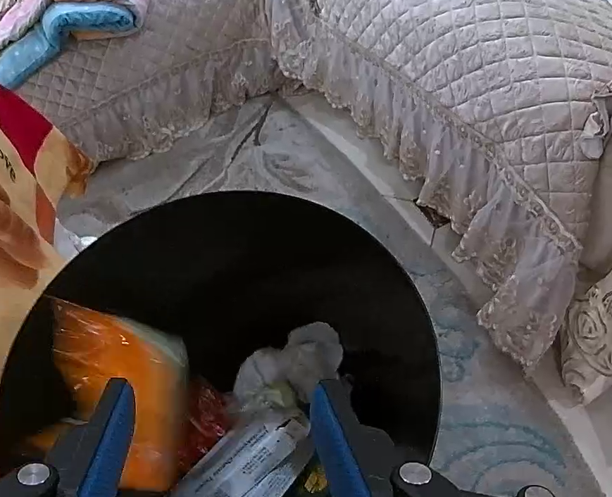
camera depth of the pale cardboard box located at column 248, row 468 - 0.215 m
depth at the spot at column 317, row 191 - 0.882 m
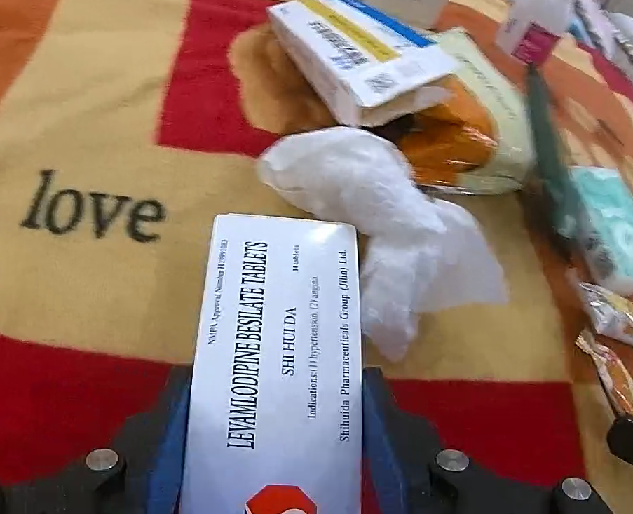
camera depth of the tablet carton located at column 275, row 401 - 0.105 m
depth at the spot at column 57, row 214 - 0.135 m
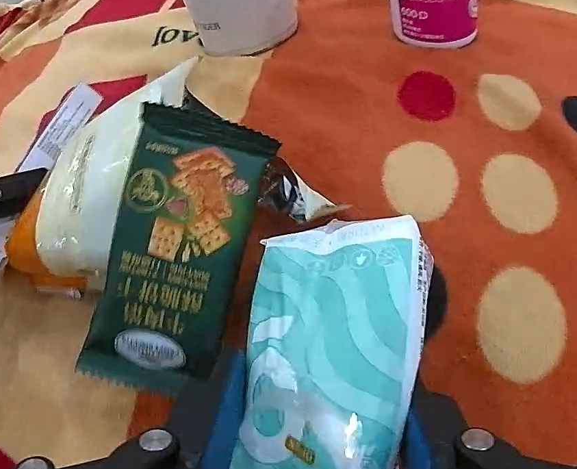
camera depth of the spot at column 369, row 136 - 0.179 m
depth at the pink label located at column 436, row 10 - 0.185 m
